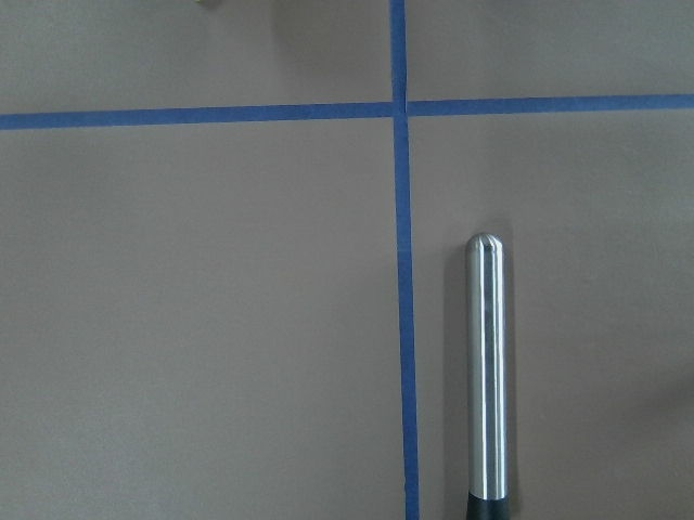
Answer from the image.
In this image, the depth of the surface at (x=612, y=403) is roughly 35 centimetres.
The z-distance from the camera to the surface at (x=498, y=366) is 33 centimetres.
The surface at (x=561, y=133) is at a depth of 34 centimetres.
